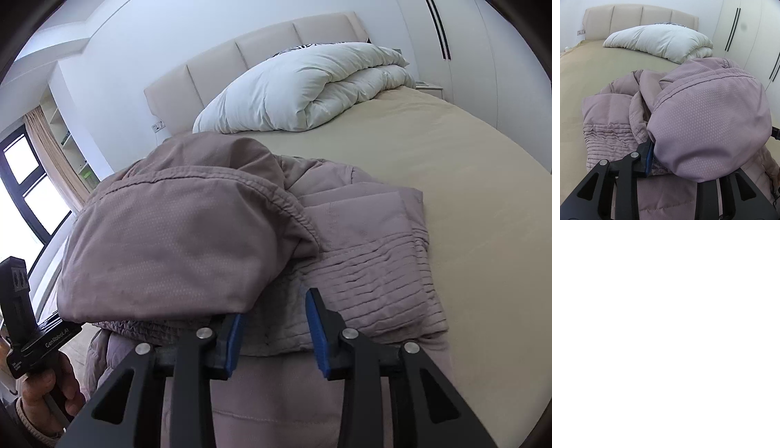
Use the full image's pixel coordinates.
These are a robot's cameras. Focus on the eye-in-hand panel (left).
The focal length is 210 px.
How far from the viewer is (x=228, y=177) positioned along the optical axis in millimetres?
120

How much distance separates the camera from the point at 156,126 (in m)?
1.653

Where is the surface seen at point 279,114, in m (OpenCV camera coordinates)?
(0.009, -0.356, 0.535)

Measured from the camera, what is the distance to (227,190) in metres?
0.116

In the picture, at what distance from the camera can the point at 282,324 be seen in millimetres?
148

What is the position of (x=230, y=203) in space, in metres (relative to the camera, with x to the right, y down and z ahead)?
(-0.026, -0.020, 0.117)

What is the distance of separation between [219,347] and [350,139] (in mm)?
463

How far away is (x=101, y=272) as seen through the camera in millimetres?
90

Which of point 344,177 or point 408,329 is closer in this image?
point 408,329

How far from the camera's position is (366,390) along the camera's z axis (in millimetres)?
48

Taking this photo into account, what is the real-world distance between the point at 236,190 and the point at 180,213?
0.114 feet

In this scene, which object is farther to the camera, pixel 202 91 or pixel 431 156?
pixel 202 91

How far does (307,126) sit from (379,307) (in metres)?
0.546

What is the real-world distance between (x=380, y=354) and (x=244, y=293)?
0.073 m

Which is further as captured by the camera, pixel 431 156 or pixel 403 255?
pixel 431 156

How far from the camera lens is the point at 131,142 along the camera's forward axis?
1.661 m

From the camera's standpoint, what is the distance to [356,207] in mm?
179
